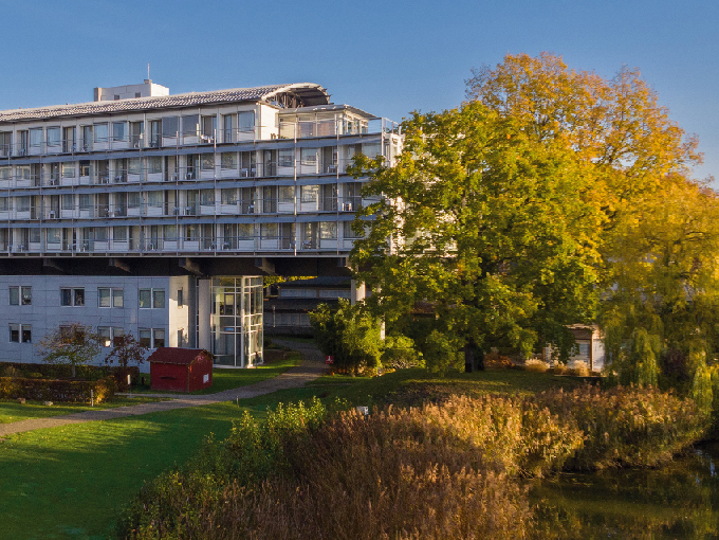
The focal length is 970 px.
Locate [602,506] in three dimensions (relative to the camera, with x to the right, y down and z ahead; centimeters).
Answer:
(655, 675, 3030)

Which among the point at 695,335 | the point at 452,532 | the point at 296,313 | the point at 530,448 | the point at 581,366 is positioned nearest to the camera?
the point at 452,532

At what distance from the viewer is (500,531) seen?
21658mm

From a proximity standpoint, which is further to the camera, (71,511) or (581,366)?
(581,366)

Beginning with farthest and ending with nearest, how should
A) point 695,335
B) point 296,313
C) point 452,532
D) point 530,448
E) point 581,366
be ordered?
point 296,313 > point 581,366 > point 695,335 > point 530,448 > point 452,532

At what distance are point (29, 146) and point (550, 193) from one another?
1418 inches

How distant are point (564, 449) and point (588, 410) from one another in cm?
292

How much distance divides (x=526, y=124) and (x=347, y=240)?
1215 cm

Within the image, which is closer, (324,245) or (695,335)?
(695,335)

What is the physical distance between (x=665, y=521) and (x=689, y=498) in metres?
3.50

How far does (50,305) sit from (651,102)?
113ft

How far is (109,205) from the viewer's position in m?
59.4

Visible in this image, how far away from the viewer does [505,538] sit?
21854 mm

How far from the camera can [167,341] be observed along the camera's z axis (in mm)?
53715

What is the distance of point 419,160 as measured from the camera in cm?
4130

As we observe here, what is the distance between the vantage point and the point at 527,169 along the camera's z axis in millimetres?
40354

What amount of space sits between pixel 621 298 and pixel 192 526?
27854 mm

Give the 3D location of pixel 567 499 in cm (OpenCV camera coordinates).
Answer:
(573, 672, 3085)

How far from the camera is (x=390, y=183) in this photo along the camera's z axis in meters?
40.8

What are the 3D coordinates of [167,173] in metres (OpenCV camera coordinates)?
(-11.87, -5.97, 58.53)

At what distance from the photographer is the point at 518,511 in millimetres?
24128

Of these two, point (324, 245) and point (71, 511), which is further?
point (324, 245)

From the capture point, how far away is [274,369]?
5506cm
